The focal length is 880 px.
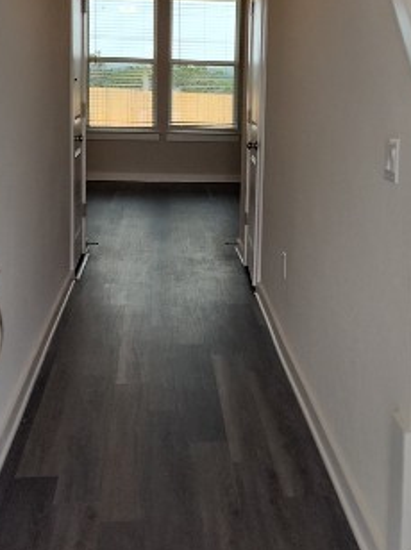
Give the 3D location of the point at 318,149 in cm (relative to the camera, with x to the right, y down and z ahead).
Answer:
(44, -49, 339)

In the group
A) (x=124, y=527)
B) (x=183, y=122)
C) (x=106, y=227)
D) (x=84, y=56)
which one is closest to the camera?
(x=124, y=527)

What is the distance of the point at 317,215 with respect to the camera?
11.3 ft

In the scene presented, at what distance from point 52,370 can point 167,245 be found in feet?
10.3

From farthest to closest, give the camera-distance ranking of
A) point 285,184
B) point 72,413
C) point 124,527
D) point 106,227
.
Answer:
point 106,227 → point 285,184 → point 72,413 → point 124,527

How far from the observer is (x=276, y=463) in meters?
3.22

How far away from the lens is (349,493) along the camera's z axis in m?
2.80

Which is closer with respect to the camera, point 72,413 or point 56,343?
point 72,413

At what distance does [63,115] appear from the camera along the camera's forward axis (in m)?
4.94

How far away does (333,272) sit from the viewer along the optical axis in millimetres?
3133

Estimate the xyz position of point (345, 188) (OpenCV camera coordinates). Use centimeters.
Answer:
(47, -29, 289)

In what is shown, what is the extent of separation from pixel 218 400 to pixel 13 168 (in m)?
1.31

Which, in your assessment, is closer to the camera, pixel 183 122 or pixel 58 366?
pixel 58 366

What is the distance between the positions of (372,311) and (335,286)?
0.57 metres

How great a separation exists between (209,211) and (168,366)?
4855 mm

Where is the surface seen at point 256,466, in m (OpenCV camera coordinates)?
(0.18, 0.67, 3.19)

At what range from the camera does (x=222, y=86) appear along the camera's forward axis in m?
10.8

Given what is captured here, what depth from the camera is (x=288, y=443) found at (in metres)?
3.38

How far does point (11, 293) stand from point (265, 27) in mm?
2480

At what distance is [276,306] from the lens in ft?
15.3

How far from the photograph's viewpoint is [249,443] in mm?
3385

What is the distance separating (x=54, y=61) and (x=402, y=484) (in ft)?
9.97

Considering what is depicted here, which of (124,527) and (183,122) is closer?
(124,527)
